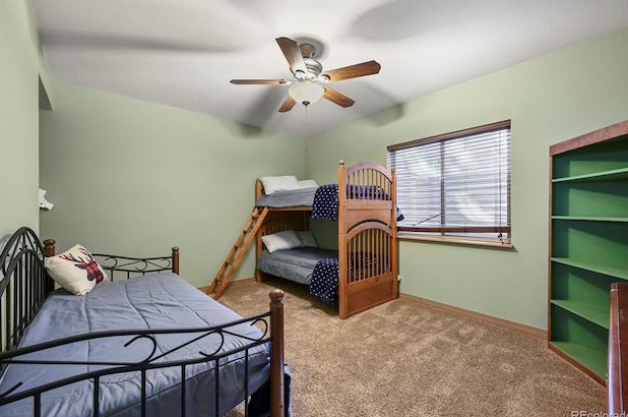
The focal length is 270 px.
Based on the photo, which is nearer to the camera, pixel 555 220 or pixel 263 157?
pixel 555 220

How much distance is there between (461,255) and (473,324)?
623 millimetres

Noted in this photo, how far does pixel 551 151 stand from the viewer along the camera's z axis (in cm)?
198

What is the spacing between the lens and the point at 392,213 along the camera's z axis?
306 cm

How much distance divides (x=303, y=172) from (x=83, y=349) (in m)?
3.65

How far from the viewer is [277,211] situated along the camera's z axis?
3.88m

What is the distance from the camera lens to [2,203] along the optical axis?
1.15 m

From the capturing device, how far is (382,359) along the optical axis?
73.5 inches

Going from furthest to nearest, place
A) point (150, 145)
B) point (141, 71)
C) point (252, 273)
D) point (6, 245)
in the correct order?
point (252, 273), point (150, 145), point (141, 71), point (6, 245)

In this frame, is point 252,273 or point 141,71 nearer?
point 141,71

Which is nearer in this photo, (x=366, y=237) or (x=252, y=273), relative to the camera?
(x=366, y=237)

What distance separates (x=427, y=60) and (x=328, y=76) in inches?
36.1

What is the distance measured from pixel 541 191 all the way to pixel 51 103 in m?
4.31

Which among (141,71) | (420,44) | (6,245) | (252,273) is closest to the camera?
(6,245)

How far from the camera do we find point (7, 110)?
1.17m

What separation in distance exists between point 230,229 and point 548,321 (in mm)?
3378

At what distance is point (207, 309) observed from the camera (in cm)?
158

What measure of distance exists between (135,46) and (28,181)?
3.86 ft

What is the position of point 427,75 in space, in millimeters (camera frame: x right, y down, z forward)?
(1043, -1221, 2454)

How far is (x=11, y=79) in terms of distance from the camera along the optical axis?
1.22m

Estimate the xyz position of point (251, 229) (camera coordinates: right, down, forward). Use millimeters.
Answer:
(-889, 296, 3783)

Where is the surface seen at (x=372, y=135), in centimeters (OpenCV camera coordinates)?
(75, -94, 343)

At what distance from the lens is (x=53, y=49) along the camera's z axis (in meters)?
1.99
